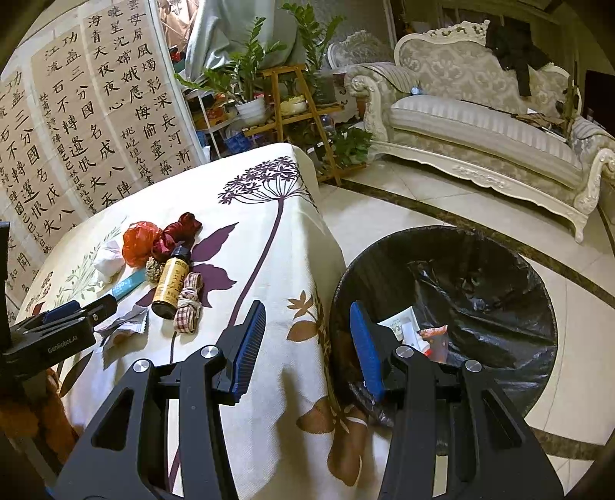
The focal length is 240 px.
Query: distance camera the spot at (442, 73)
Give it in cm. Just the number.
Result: 122.9
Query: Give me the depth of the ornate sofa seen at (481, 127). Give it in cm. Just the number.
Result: 88.6
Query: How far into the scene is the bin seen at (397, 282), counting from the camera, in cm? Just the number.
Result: 29.8
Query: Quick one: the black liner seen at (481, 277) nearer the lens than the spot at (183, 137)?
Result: Yes.
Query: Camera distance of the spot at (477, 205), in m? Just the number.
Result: 1.094
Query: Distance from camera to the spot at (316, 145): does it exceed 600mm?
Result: Yes.
